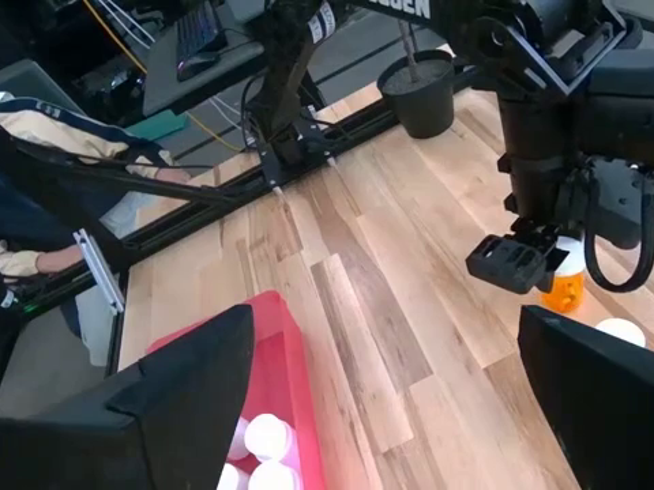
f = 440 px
- What is the projected distance from the fingertips to the orange white-capped bottle along the approach direction? No need to be exact. Tell me briefly.
- About 29cm along the axis.
- Is the orange white-capped bottle right of the gripper or left of it? Tell me briefly.
- Hmm, right.
